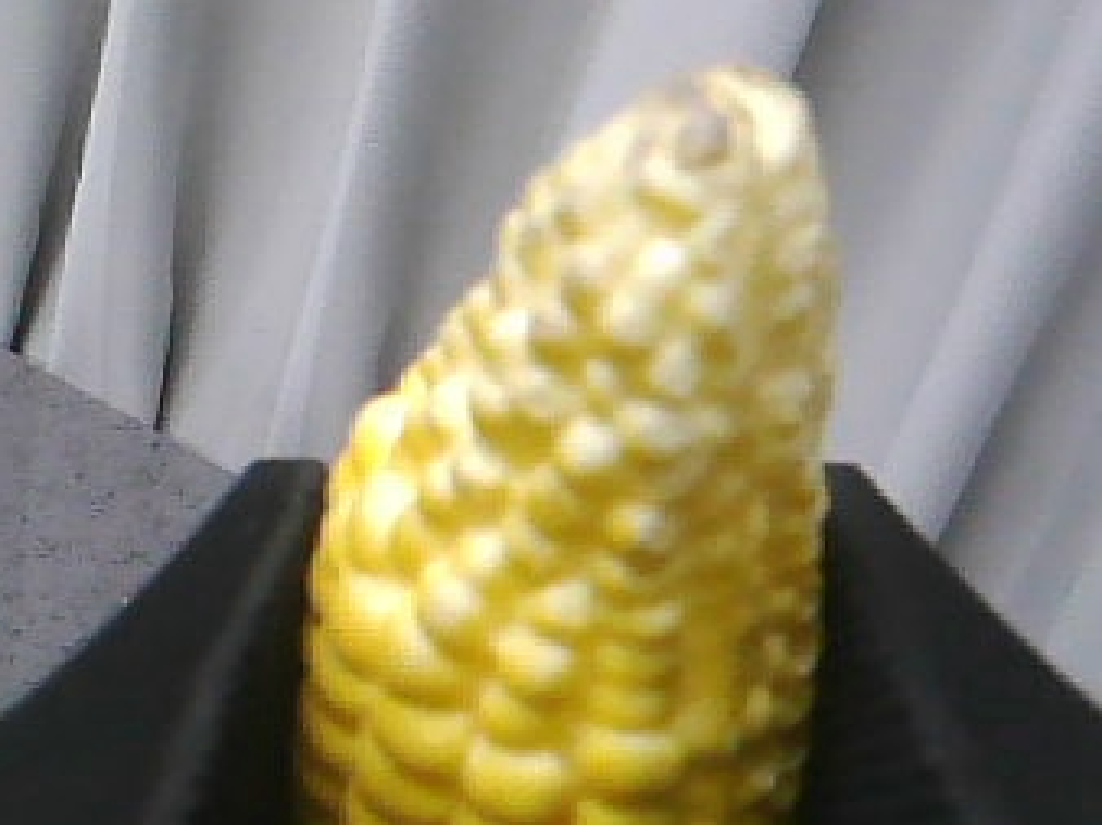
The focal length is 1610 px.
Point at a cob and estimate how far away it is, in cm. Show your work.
Location: (565, 617)
Opposite edges: (323, 521), (816, 570)
Size in pixels = √((816 - 323)² + (570 - 521)²) = 495 px
Physical size ≈ 3.0 cm
Distance = focal length × physical size / size in pixels = 1610 × 3.0 / 495 = 9.8 cm
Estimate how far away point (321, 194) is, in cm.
73.9
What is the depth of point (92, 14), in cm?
75.6
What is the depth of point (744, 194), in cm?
9.3
